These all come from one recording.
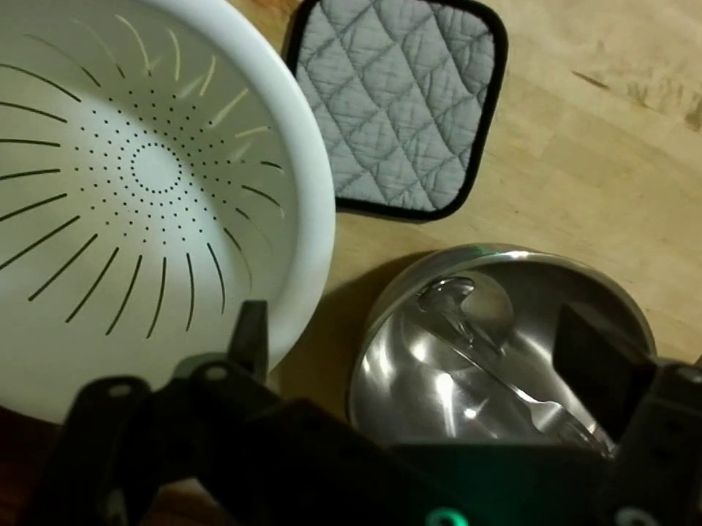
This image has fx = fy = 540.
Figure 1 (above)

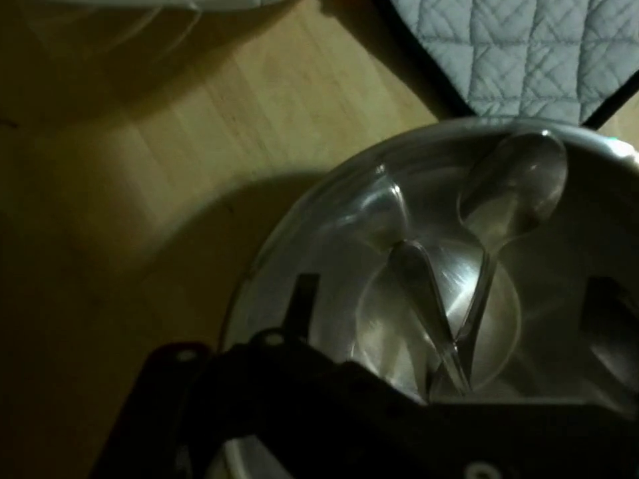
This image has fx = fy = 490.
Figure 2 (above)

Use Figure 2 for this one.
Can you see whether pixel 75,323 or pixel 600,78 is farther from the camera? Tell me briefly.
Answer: Pixel 75,323, I'd say.
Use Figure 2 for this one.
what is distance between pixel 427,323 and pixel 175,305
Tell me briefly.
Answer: Somewhere around 160 mm.
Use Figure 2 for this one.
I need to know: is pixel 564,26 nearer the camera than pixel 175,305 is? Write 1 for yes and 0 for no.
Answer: 1
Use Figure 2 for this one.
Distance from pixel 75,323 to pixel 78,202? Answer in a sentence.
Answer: I'd say 78 mm.
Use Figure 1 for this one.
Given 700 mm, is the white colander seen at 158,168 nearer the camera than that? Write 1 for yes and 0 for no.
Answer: 1
